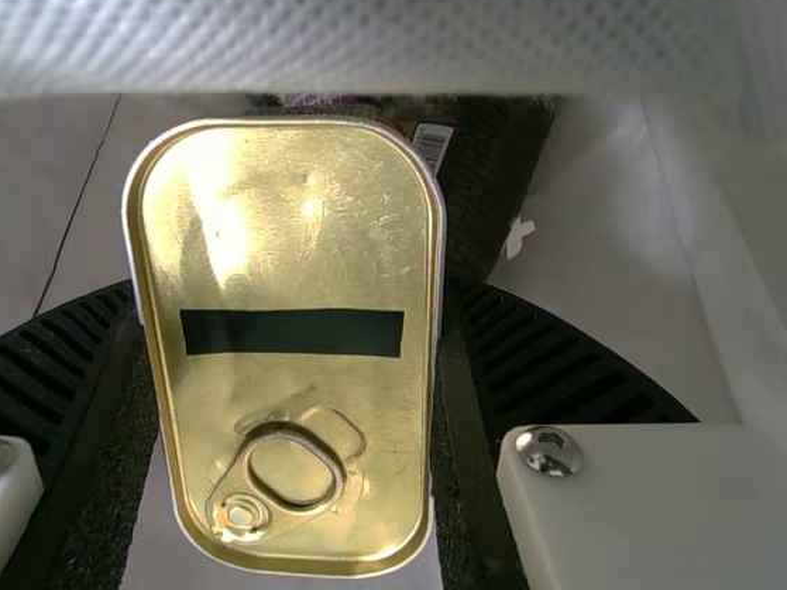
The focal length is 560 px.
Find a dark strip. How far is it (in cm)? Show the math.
Position in the image: (312, 332)
Edge pixels: (183, 330), (400, 333)
Apparent size = sqrt((400 - 183)^2 + (333 - 330)^2) = 217 px
True size: about 4.0 cm
Distance = focal length * true size / apparent size = 560 * 4.0 / 217 = 10.3 cm
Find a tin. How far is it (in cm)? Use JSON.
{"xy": [284, 236], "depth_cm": 9.6}
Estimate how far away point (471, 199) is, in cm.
20.6
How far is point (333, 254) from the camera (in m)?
0.096
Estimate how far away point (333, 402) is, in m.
0.104
